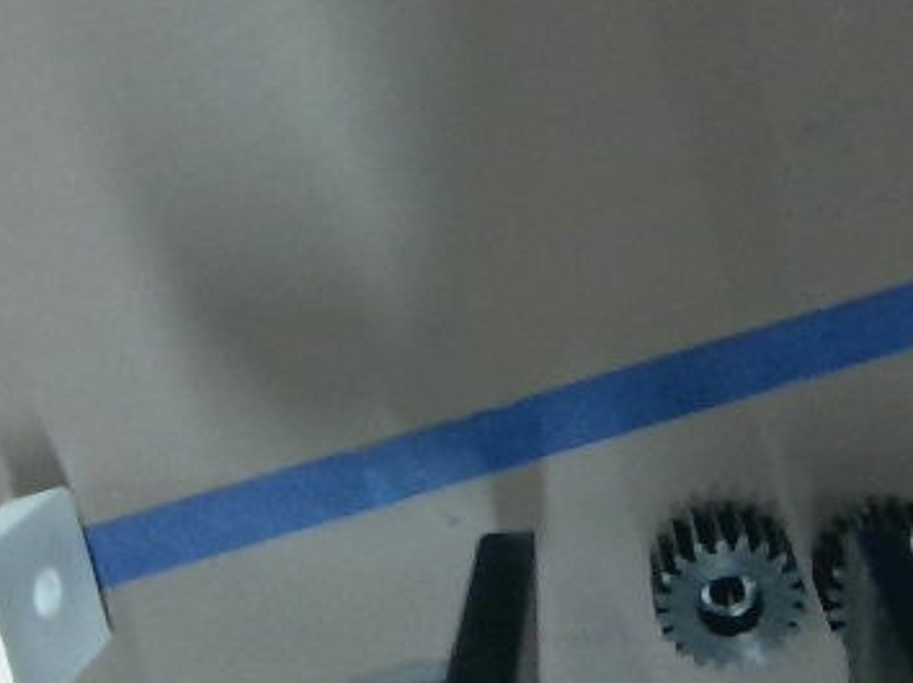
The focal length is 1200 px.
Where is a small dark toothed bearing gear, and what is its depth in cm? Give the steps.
Pixel: (731, 604)
Edges: (728, 503), (728, 663)
Span in the image = 663 − 503 = 160 px
Physical span ≈ 2.3 cm
Distance = focal length × physical span / span in the image = 1200 × 2.3 / 160 = 17.2 cm
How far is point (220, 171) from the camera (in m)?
0.167
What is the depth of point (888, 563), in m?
0.145
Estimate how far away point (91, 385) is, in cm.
17.2
